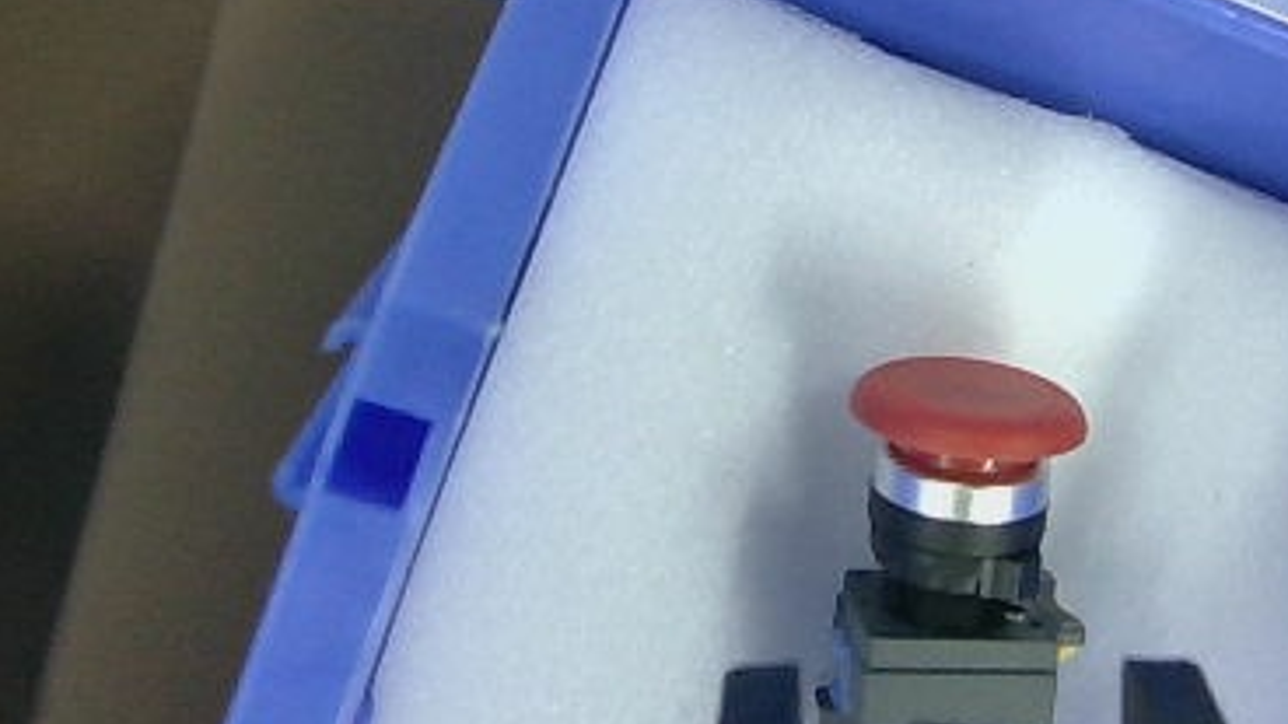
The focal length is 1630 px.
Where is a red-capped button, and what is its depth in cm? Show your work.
Position in the image: (967, 421)
Edges: (862, 421), (1086, 421)
Apparent span = 1086 - 862 = 224 px
True span ≈ 3.6 cm
Distance = focal length · true span / apparent span = 1630 · 3.6 / 224 = 26.2 cm
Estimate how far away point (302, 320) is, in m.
0.299
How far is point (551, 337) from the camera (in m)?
0.275
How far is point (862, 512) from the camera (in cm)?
28.8
